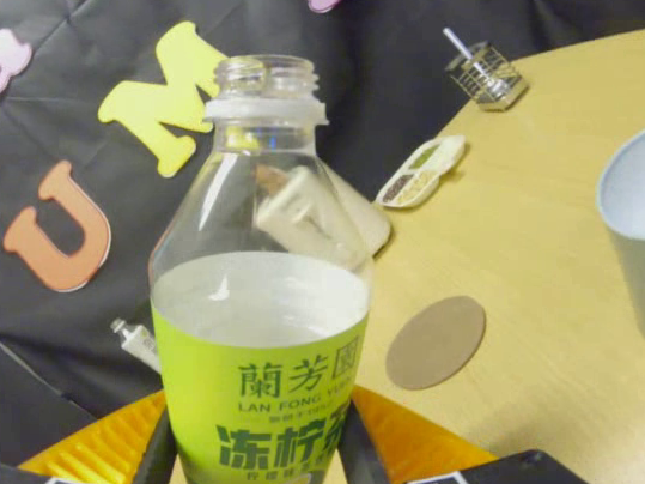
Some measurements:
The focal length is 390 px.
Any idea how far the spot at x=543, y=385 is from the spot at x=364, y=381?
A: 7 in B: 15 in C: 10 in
A
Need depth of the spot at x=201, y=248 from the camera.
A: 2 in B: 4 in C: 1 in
B
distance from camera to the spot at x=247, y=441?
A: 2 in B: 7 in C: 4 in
C
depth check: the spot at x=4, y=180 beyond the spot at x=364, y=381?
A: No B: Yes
B
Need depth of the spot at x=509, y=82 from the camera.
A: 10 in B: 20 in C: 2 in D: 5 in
B
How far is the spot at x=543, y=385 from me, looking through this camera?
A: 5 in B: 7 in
B
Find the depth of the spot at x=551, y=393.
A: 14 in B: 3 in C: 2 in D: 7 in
D
